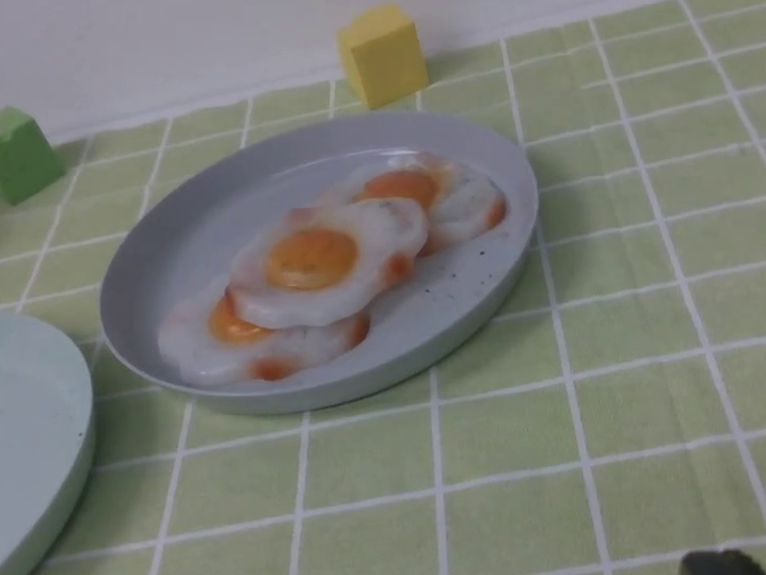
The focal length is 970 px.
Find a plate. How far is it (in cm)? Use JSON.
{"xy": [175, 253], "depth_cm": 44.0}
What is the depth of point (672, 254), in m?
0.368
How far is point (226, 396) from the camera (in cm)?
34.6
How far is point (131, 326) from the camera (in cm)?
40.0
